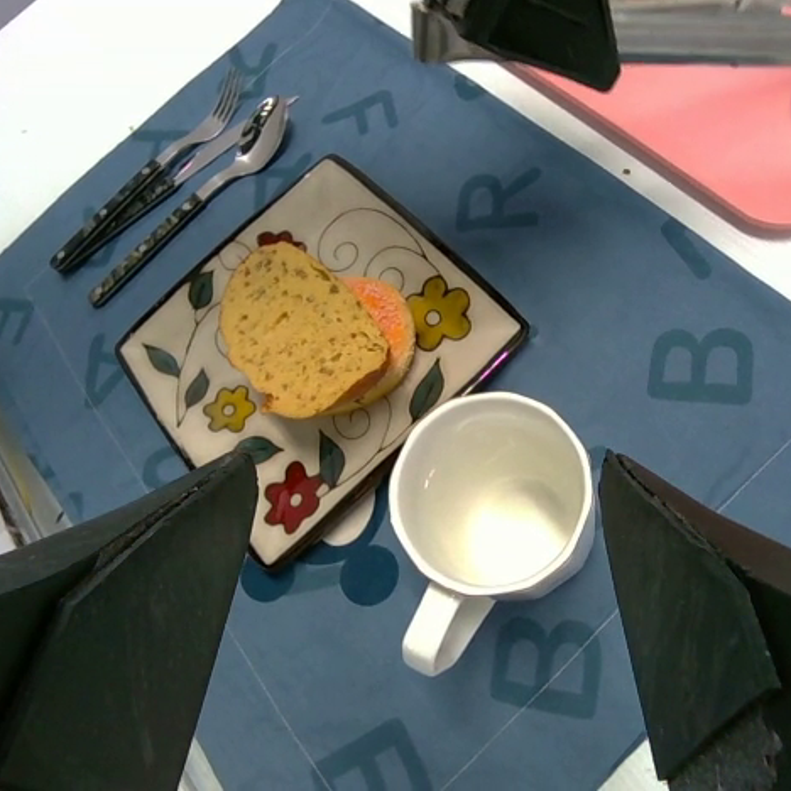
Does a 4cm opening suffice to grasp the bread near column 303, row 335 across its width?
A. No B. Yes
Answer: A.
